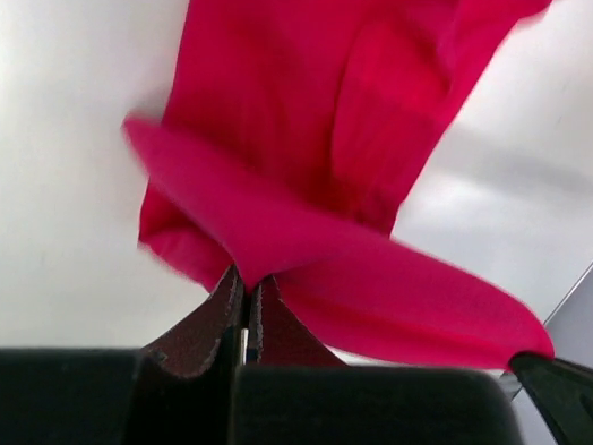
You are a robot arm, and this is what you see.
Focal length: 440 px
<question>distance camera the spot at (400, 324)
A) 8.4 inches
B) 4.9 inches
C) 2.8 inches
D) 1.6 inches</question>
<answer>A)</answer>
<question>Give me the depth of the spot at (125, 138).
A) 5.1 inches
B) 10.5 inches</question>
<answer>B)</answer>
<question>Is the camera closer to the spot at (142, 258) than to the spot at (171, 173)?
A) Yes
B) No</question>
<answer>B)</answer>
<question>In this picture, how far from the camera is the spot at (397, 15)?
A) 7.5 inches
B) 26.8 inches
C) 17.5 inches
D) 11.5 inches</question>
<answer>D)</answer>
